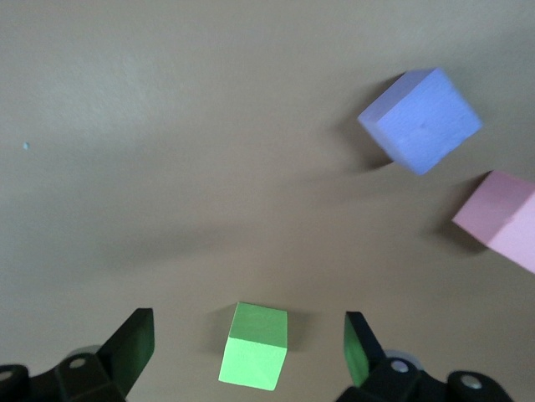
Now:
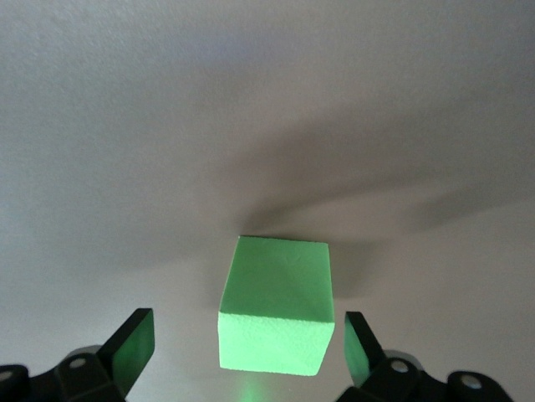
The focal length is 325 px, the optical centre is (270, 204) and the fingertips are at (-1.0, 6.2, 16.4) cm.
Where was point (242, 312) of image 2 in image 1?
[240, 338]
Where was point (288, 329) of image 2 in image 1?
[262, 351]
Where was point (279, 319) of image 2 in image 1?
[259, 343]
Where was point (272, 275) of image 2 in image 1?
[256, 323]
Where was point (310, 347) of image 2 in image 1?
[272, 365]
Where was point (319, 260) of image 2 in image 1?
[281, 319]
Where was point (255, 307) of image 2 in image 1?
[247, 336]
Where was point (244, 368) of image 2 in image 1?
[232, 382]
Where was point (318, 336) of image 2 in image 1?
[277, 357]
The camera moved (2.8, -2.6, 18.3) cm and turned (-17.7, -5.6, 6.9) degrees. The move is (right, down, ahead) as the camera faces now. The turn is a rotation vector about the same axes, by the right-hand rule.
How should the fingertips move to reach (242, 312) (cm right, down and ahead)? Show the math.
Match in image 1: (240, 338)
Lens distortion: small
With the camera's turn undone = (240, 338) rotated by (17.7, 5.6, -6.9) degrees = (282, 231)
Shift in y = 231 − 312 = -81 px
Pixels from centre = 231 − 204 = 27 px
Depth = (focal length × move down − pixels from centre × move ahead) / shift = (325 × (-2.6) − 27 × 18.3) / (-81) = (-845 − 494.1) / (-81) = -1339.1 / (-81) = 16.5 cm
Right of the camera = (x − centre x) × depth / focal length = (242 − 270) × 16.5 / 325 = -1.4 cm
Down from the camera = (y − centre y) × depth / focal length = (312 − 204) × 16.5 / 325 = 5.5 cm
Offset = (right, down, depth) − fingertips = (-1.4, 5.5, 16.5) − (-1.0, 6.2, 16.4) = (-0.4, -0.7, 0.1) cm
Is that point where the fingertips would close? yes
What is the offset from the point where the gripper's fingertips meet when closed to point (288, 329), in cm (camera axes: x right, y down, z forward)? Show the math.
Match in image 1: (262, 351)
Lens distortion: small
With the camera's turn undone = (262, 351) rotated by (17.7, 5.6, -6.9) degrees = (304, 240)
Shift in y = 240 − 329 = -89 px
Pixels from centre = 240 − 204 = 36 px
Depth = (focal length × move down − pixels from centre × move ahead) / shift = (325 × (-2.6) − 36 × 18.3) / (-89) = (-845 − 658.8) / (-89) = -1503.8 / (-89) = 16.9 cm
Right of the camera = (x − centre x) × depth / focal length = (288 − 270) × 16.9 / 325 = 0.9 cm
Down from the camera = (y − centre y) × depth / focal length = (329 − 204) × 16.9 / 325 = 6.5 cm
Offset = (right, down, depth) − fingertips = (0.9, 6.5, 16.9) − (-1.0, 6.2, 16.4) = (1.9, 0.3, 0.5) cm
Is that point where the fingertips would close? maybe
